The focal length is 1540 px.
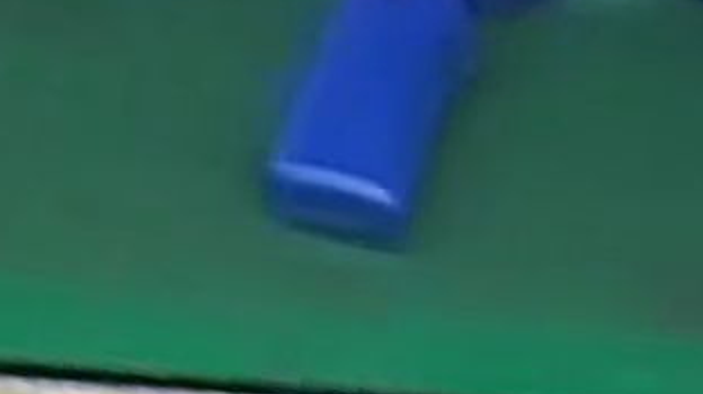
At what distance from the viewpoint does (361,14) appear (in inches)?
19.30

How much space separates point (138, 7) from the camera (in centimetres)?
65.0

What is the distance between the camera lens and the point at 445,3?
1.599 ft

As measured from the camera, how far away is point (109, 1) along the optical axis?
0.648 meters

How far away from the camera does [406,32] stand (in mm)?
485

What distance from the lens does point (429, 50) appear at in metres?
0.482

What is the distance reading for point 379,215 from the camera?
457 mm
